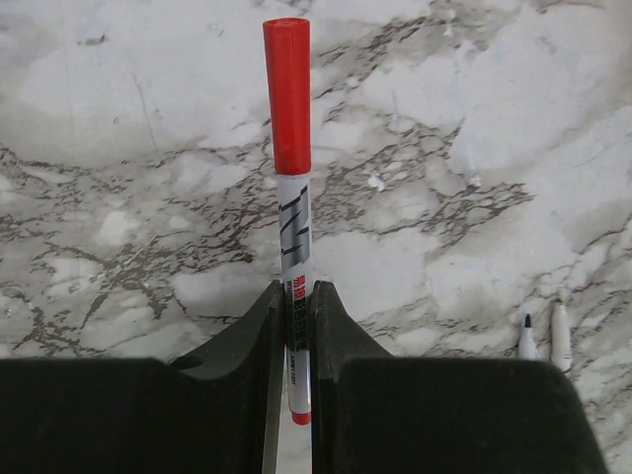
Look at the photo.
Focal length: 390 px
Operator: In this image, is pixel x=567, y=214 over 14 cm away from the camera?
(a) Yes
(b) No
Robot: (a) Yes
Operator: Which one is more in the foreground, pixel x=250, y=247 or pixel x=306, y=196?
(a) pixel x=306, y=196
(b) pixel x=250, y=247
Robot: (a) pixel x=306, y=196
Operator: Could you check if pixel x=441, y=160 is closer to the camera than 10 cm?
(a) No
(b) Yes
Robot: (a) No
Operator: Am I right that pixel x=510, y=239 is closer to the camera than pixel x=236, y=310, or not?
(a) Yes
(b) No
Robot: (b) No
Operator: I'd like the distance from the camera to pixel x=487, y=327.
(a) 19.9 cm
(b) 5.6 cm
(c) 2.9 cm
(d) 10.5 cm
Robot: (a) 19.9 cm
